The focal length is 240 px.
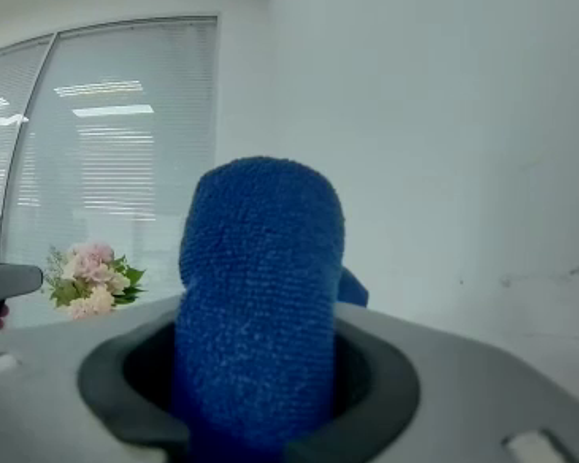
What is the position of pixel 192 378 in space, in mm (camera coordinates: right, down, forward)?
(-28, 47, 68)

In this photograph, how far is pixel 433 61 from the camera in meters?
0.193

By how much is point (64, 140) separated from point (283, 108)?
99.7cm

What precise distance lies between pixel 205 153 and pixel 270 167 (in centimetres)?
92.2

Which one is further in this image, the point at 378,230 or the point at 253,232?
the point at 378,230

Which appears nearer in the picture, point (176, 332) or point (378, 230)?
point (176, 332)

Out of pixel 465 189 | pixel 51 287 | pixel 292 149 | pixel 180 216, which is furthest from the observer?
pixel 180 216

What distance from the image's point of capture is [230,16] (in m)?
0.894

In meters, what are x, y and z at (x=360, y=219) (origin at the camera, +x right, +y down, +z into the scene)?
(0.115, -0.017, 0.388)

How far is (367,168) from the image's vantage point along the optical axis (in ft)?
1.167

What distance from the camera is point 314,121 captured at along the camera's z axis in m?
0.536

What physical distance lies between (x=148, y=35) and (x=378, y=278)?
1407 mm

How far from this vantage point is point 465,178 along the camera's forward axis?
7.73 inches

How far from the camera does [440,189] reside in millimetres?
228

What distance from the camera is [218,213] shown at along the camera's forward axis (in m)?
0.075

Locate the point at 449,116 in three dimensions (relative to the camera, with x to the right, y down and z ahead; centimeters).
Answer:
(16.0, -10.2, 19.7)

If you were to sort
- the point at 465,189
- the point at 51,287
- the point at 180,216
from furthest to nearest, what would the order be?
the point at 180,216
the point at 51,287
the point at 465,189

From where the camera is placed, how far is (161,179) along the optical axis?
84.4 centimetres

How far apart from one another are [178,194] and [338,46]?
760 mm

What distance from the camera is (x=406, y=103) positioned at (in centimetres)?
24.9

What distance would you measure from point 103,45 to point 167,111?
60.6cm

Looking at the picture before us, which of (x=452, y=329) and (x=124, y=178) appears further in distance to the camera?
(x=124, y=178)

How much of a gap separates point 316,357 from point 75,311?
38.2 centimetres
